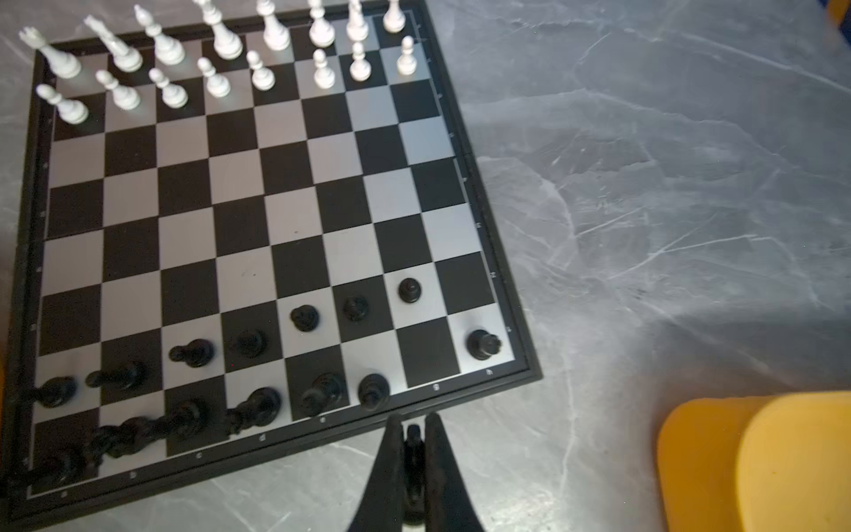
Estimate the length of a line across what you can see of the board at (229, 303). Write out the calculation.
Real size ≈ 28.9 cm
Endpoints: (159, 62), (274, 457)
Size in pixels = √((274 − 159)² + (457 − 62)²) = 411 px
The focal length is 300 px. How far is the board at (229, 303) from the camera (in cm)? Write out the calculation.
Depth = focal length × real size ÷ size in pixels = 300 × 28.9 ÷ 411 = 21.1 cm
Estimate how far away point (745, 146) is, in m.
0.274
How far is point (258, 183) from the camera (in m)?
0.216
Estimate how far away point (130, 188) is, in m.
0.211
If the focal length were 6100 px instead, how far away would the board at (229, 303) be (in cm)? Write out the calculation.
Depth = focal length × real size ÷ size in pixels = 6100 × 28.9 ÷ 411 = 428.9 cm
